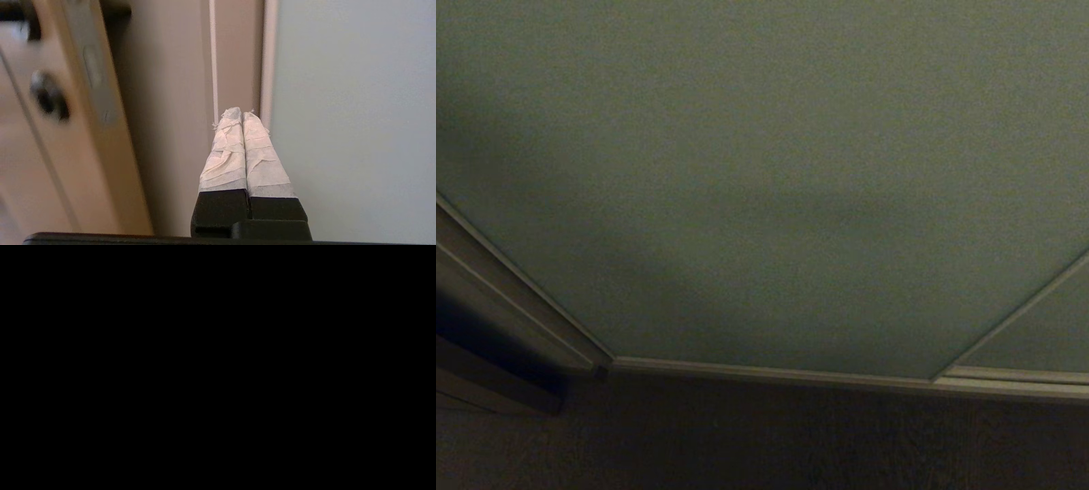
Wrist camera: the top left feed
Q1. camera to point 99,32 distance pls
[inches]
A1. 8.2

